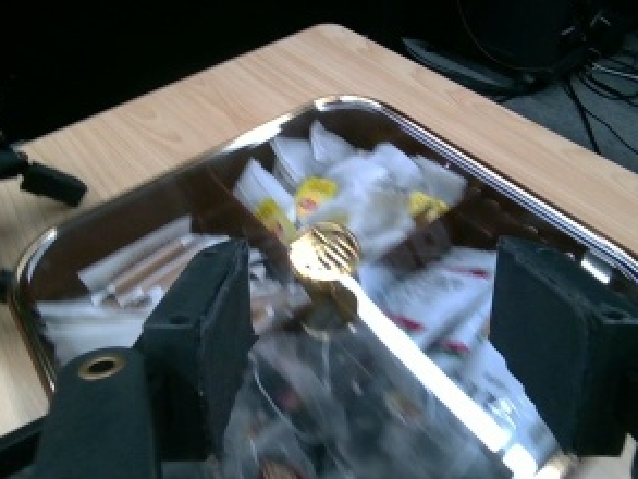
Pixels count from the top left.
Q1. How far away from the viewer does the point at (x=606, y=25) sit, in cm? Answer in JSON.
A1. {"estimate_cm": 164.0}

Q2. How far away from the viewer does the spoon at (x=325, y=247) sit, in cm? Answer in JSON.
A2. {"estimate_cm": 25.5}

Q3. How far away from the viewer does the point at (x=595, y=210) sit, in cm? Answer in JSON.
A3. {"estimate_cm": 33.8}

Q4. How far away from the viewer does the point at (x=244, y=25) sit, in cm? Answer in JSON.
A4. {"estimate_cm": 120.4}

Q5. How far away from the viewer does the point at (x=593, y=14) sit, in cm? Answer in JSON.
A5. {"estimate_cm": 157.4}

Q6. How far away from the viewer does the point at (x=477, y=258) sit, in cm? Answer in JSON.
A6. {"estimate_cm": 27.2}

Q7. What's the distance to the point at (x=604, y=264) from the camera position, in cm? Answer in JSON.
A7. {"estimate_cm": 23.8}

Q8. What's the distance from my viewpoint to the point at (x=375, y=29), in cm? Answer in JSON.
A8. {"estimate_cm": 146.8}

